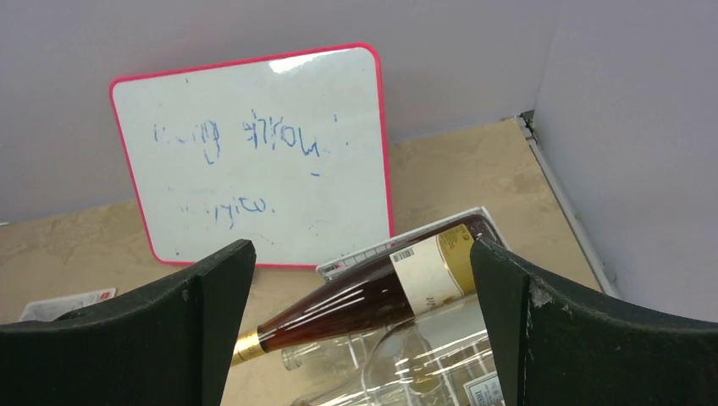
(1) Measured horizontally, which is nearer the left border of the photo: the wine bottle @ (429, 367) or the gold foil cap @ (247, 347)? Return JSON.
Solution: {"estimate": "the gold foil cap"}
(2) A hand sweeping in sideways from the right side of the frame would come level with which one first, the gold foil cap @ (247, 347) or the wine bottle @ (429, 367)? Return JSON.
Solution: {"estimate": "the wine bottle"}
